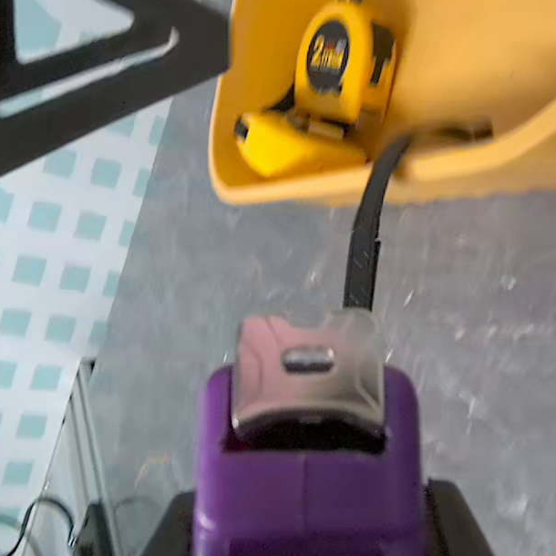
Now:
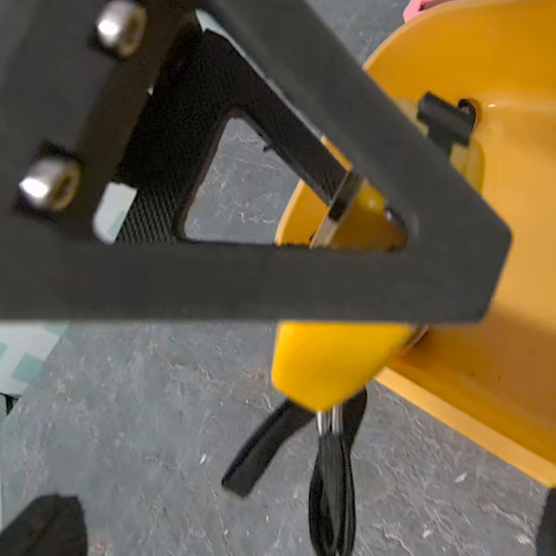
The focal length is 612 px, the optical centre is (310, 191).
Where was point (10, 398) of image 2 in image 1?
[91, 362]
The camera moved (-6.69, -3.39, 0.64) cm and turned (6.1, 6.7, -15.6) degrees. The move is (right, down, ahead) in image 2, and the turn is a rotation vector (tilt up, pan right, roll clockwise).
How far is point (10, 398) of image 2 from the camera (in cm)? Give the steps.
In image 1: (91, 362)
Lens distortion: small, but non-square pixels can throw off triangulation
Depth by eye ~ 66.4 cm
